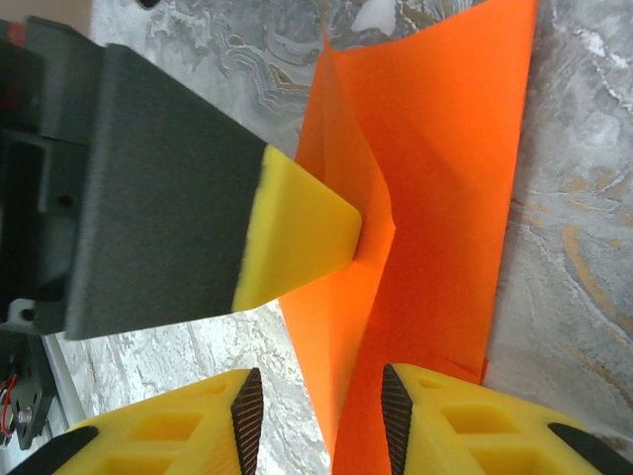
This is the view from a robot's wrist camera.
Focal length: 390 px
**teleop check: sideways distance from claw to the paper at <435, 178>? Use inches. Tell me briefly.**
About 1.4 in to the right, I think.

**To center the gripper's aim on the paper at <435, 178>, which vertical direction in the camera picture? Tell me briefly.**
Direction: up.

